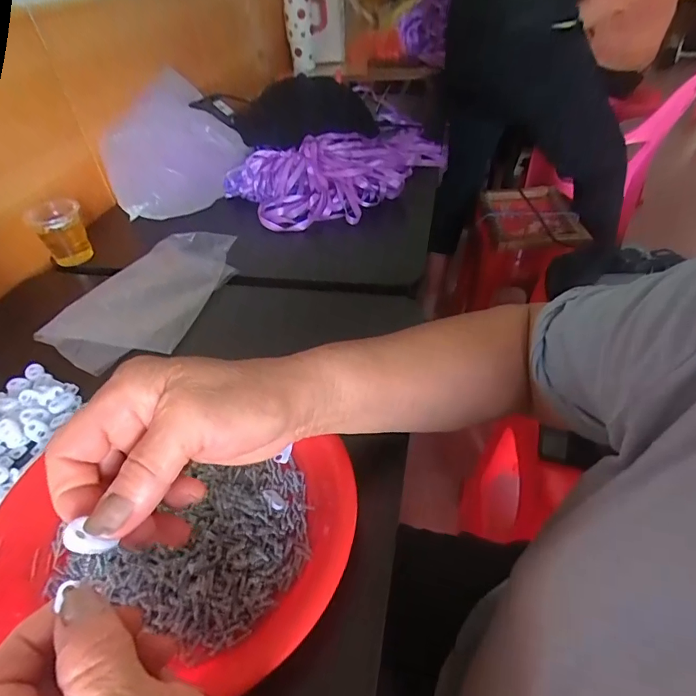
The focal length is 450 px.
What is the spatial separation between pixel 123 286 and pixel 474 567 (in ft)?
1.669

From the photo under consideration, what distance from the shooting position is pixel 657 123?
4.616 feet

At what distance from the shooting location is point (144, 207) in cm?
58.6

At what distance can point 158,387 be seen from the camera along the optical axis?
0.205m

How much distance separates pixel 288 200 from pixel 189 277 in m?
0.194

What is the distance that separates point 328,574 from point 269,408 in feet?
0.376

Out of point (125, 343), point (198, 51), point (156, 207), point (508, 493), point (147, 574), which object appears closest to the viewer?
point (147, 574)

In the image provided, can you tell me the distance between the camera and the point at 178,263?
1.831 ft

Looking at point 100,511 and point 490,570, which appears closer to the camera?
point 100,511

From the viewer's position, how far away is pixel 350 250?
0.674m

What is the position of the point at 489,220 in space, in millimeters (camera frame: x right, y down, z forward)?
(389, -351, 1239)

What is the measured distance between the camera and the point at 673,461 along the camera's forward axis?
0.221 meters

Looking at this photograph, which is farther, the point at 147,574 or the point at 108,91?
the point at 108,91

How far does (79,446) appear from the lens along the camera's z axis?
20.3 centimetres

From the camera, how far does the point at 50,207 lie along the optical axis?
564mm

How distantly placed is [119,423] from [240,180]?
0.553m

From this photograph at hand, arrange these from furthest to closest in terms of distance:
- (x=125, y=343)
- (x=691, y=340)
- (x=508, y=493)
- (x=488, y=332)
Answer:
(x=508, y=493) > (x=125, y=343) > (x=488, y=332) > (x=691, y=340)

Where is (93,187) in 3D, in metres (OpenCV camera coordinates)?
(-0.393, -0.247, 0.694)

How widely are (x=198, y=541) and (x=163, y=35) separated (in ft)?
4.963

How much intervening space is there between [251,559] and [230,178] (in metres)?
0.579

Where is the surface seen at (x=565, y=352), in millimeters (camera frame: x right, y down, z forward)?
(141, 3, 293)

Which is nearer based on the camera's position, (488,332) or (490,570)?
(488,332)

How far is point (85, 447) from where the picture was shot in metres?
0.204
